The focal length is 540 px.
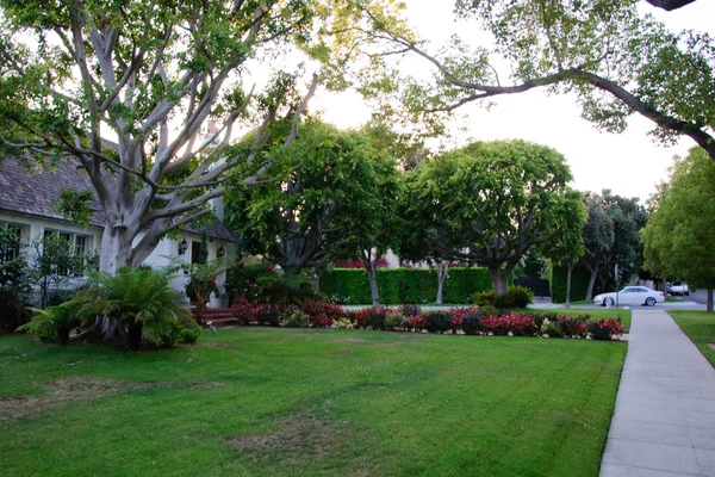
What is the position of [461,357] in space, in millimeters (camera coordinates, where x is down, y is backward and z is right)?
(2437, -11109, 2143)

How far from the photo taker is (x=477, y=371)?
9359mm

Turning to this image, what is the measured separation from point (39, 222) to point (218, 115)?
6501 millimetres

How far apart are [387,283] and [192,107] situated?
2690cm

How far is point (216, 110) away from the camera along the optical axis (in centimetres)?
1209

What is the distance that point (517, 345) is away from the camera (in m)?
13.4

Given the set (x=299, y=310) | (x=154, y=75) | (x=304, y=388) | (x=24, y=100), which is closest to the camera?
(x=304, y=388)

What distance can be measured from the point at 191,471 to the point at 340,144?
1709cm

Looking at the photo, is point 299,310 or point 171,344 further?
point 299,310

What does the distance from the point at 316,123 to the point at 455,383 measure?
828 cm

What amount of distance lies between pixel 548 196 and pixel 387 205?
6.62 metres

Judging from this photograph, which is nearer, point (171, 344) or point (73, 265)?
point (171, 344)

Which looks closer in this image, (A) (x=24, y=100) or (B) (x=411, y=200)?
(A) (x=24, y=100)

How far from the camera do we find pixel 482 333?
646 inches

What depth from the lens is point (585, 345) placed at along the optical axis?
1364 cm

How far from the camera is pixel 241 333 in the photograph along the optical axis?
15.6 metres

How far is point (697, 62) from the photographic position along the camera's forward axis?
23.6 feet

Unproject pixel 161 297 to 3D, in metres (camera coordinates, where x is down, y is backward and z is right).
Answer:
(1.14, -10.46, -3.79)

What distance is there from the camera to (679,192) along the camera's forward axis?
63.1 ft

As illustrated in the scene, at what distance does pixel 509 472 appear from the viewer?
4.63 meters

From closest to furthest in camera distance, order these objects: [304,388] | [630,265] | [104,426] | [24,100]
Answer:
[104,426] → [304,388] → [24,100] → [630,265]

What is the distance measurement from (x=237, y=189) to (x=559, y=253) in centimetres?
1813

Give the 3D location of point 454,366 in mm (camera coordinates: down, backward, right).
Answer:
(2333, -9844, 1769)
